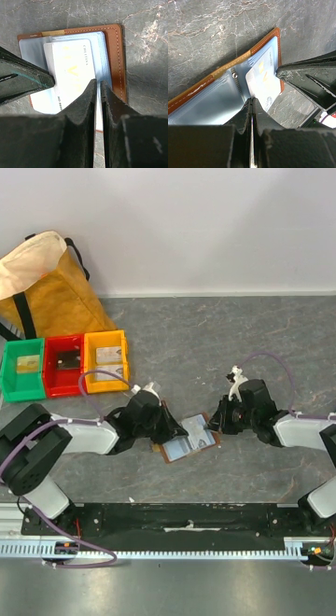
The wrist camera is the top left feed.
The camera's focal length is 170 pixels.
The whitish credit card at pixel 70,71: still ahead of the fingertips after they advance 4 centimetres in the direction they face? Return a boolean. false
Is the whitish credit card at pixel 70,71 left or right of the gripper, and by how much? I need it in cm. 2.7 centimetres to the left
